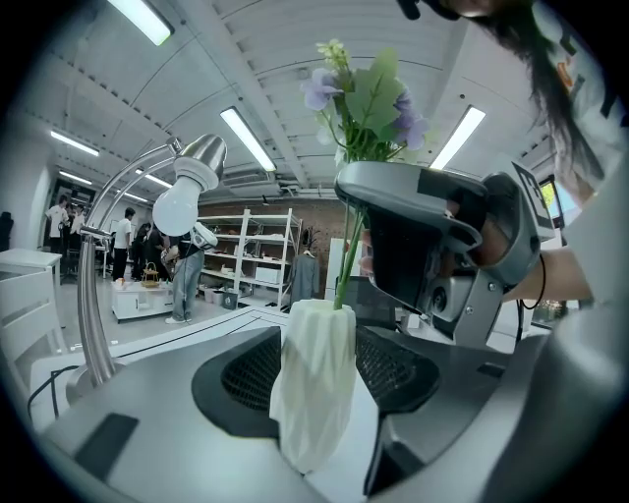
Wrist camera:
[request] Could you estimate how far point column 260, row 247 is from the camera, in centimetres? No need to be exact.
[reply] 315 centimetres.
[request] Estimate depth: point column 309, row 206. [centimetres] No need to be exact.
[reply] 318 centimetres.
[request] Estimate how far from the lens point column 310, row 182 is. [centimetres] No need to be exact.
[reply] 316 centimetres.
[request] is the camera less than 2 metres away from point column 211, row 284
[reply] No.
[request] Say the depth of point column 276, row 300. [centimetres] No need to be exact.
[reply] 293 centimetres.
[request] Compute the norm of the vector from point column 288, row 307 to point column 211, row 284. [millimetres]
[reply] 2104 millimetres.
